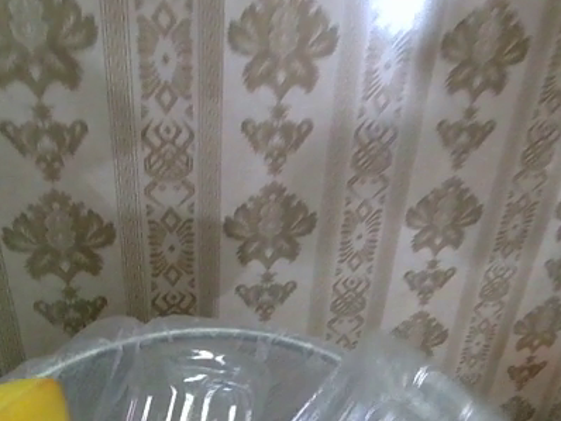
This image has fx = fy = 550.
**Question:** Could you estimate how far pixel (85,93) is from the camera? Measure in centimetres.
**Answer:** Around 33.2 cm.

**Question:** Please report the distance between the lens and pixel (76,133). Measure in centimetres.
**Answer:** 34.4 cm, roughly.

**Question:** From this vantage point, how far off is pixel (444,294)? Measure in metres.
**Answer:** The camera is 0.480 m from pixel (444,294).

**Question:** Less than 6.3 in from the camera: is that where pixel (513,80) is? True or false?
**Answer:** false

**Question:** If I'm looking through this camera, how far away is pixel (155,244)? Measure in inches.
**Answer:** Approximately 15.6 in.

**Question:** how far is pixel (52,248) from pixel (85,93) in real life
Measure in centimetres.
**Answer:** Around 11.3 cm, point to point.

